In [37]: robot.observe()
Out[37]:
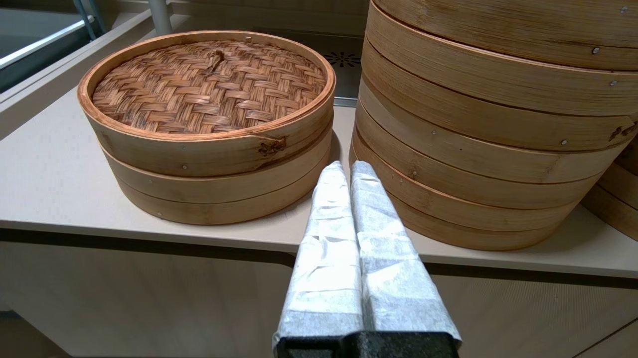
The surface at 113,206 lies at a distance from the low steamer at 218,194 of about 12 cm.
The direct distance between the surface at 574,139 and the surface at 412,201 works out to 14 cm.
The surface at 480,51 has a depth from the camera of 21 cm.
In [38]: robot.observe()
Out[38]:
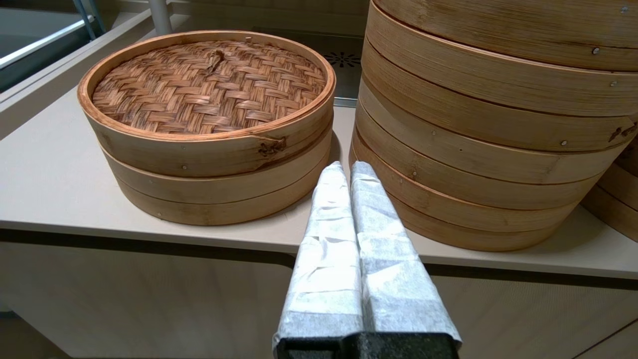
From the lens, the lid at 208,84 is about 34 cm away.
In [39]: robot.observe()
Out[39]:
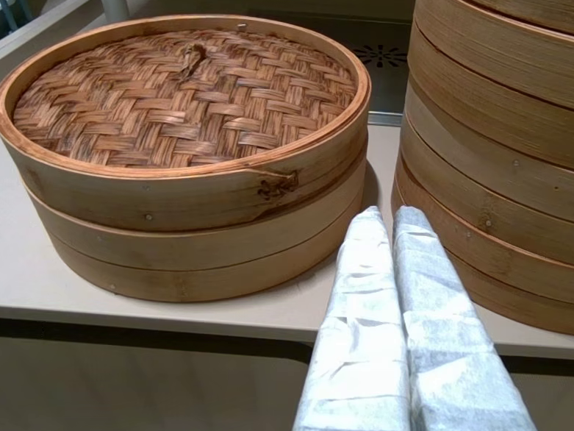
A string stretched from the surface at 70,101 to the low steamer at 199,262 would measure 16 cm.
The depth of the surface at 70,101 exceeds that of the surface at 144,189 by 8 cm.
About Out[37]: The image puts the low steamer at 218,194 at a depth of 30 cm.
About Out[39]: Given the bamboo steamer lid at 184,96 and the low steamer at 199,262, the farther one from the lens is the bamboo steamer lid.
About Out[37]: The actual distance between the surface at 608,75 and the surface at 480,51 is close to 8 cm.
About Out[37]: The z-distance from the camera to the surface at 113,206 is 33 cm.
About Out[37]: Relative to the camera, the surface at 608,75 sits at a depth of 20 cm.
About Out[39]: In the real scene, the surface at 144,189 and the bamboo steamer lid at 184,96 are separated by 11 cm, point to point.
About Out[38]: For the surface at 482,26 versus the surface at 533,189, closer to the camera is the surface at 482,26.
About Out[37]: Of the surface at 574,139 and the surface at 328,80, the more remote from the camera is the surface at 328,80.
